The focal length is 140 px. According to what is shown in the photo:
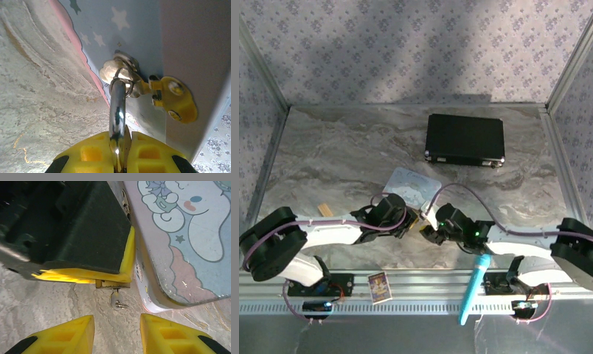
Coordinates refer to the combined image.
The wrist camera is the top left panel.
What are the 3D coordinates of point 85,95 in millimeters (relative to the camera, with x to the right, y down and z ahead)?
(-24, 7, 103)

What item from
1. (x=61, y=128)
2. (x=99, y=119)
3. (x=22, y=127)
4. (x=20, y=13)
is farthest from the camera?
(x=99, y=119)

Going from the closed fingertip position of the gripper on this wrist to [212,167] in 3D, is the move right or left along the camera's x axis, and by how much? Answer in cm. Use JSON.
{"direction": "right", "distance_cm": 36.3}

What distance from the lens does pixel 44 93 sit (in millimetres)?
81

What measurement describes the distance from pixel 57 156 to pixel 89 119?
54 millimetres

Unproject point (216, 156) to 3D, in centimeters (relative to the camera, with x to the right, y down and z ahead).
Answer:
(38.5, 27.1, 54.2)

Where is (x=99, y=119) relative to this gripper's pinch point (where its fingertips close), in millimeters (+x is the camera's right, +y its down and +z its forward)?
(-18, -5, 34)

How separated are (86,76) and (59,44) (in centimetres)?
2.8

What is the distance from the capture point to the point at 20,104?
7.4 cm

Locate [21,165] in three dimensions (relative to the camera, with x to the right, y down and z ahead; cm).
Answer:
(-6.2, 5.1, 9.0)

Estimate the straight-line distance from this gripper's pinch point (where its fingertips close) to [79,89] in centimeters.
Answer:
4.3

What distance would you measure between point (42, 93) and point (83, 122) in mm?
45

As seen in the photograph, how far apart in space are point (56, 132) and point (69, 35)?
66 mm

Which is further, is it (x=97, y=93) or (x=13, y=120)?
(x=97, y=93)

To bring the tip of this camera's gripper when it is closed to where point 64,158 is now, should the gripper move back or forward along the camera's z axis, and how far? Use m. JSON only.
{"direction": "back", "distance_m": 0.032}

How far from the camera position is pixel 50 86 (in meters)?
0.08

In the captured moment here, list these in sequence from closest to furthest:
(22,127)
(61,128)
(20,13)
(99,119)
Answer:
(20,13), (22,127), (61,128), (99,119)

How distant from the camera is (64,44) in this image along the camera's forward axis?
0.08 meters

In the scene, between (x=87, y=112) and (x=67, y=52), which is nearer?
(x=67, y=52)

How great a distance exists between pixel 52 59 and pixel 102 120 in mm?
74

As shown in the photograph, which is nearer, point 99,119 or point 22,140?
point 22,140

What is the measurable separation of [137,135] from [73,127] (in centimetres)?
5.2

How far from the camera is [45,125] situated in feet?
0.29

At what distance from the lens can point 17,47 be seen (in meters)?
0.06

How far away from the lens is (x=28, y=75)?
0.07 m

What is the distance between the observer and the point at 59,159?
60 mm

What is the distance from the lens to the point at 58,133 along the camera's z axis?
10.1cm
